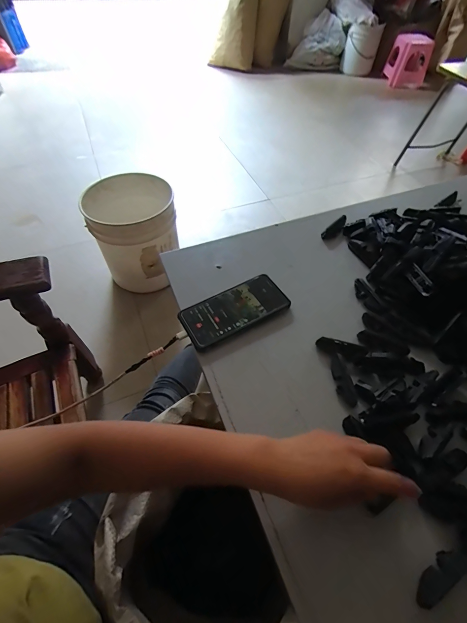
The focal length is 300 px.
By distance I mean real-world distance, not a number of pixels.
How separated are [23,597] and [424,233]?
2.410 ft

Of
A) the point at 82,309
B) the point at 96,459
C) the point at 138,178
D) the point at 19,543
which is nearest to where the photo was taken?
the point at 96,459

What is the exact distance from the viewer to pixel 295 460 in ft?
0.98

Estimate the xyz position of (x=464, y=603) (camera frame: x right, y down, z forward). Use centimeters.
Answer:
(22.6, 28.6, 29.8)

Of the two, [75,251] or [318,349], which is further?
[75,251]

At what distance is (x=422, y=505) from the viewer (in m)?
0.34

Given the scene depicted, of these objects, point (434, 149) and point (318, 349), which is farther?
point (434, 149)

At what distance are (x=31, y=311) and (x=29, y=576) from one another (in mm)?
465

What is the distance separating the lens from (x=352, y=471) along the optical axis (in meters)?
0.29

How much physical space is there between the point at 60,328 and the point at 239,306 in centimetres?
47.3

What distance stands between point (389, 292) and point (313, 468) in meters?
0.35

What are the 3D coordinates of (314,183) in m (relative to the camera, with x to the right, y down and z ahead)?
(0.529, -0.838, 1.991)

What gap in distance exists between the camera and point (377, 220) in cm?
61.3

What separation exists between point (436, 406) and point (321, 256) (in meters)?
0.31

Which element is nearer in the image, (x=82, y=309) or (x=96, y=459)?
(x=96, y=459)

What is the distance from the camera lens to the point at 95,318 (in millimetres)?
1322

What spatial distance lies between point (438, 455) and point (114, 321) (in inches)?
48.29

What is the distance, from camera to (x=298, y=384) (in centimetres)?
42.5

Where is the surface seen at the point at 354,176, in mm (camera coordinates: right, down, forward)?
(833, -928, 2091)

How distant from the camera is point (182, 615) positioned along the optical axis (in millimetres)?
569

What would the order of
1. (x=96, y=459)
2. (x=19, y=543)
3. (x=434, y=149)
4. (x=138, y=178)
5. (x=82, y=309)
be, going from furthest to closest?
(x=434, y=149) → (x=82, y=309) → (x=138, y=178) → (x=19, y=543) → (x=96, y=459)

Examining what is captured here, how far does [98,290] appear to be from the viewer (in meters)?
1.29

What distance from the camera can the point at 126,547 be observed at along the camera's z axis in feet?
1.23
